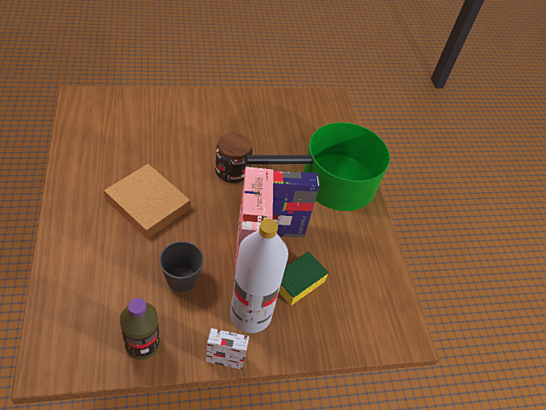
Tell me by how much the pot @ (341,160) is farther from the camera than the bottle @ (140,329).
0.49 meters

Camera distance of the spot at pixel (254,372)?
1.05 meters

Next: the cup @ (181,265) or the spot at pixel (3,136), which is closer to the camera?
the cup @ (181,265)

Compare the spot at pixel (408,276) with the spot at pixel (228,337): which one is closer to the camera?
the spot at pixel (228,337)

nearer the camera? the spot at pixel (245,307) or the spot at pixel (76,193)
the spot at pixel (245,307)

